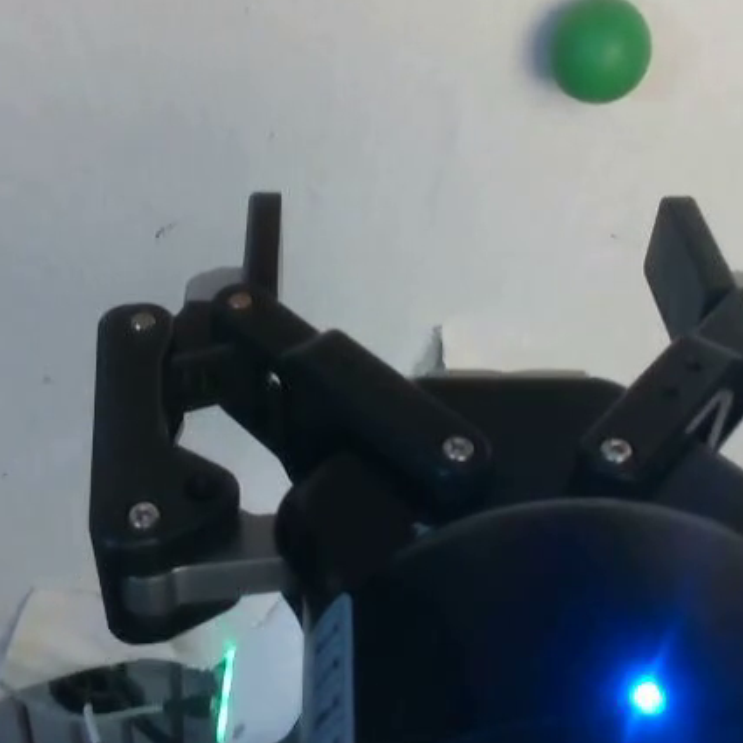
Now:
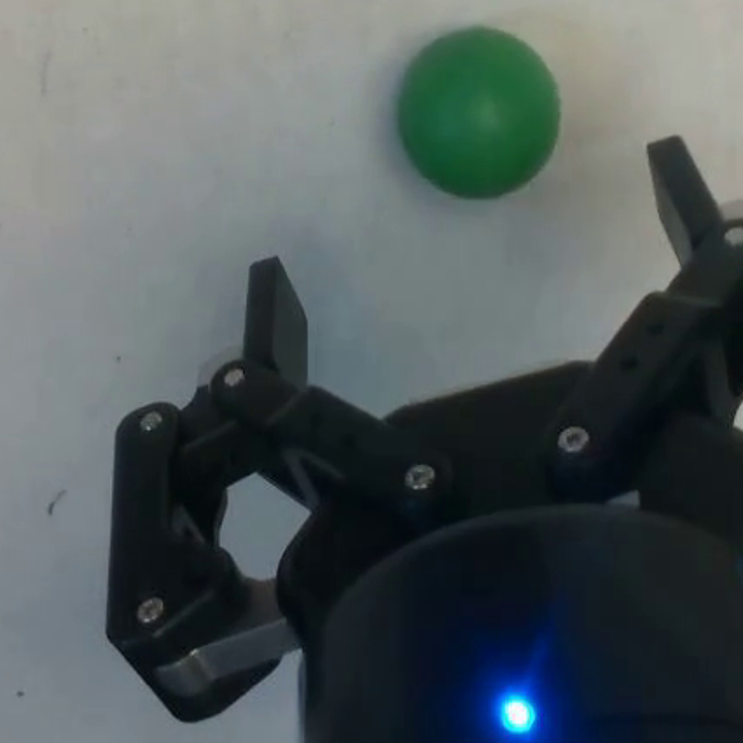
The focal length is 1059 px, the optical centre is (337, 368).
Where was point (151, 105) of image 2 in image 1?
out of view
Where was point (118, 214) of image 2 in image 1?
[331, 32]
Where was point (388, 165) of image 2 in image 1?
[520, 65]
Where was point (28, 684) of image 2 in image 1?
[59, 374]
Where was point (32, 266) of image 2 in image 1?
[252, 47]
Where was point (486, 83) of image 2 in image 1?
[626, 30]
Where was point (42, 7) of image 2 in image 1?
out of view
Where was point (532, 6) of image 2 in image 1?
out of view
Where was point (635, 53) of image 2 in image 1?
[695, 49]
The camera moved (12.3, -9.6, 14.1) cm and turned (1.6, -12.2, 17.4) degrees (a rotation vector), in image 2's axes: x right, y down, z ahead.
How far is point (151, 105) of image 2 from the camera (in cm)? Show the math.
Same point in image 1: out of view, so can't triangulate
Depth by eye ≈ 31.2 cm
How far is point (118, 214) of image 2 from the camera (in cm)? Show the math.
Same point in image 1: (331, 32)
Lens distortion: small
With the camera's turn undone = (331, 32) rotated by (-1.6, 12.2, -17.4) degrees = (458, 43)
Shift in x = 458 - 118 = 340 px
Pixels from centre = 458 - 337 = 121 px
Depth = (focal length · move right - pixels from centre · move ahead) / shift = (1059 · 12.3 - 121 · 14.1) / 340 = (13025.7 - 1706.1) / 340 = 11319.6 / 340 = 33.3 cm
